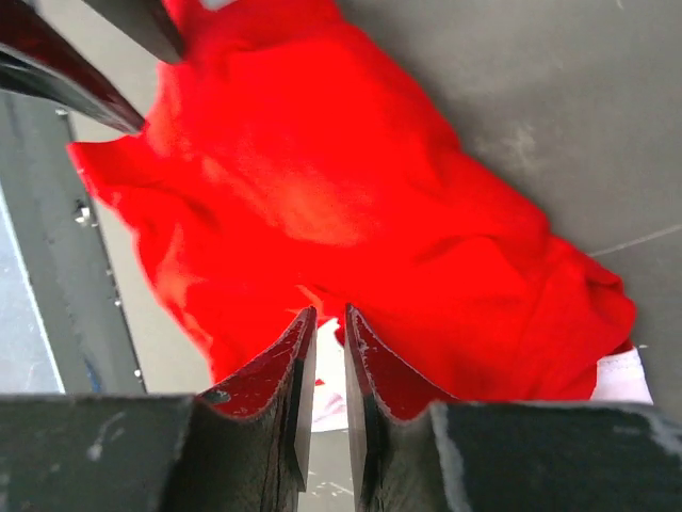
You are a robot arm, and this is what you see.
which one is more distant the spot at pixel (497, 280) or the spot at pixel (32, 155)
The spot at pixel (32, 155).

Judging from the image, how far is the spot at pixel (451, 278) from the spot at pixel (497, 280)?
1.5 cm.

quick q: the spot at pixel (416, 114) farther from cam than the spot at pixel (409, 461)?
Yes.

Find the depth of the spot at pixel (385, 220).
14.3 cm.

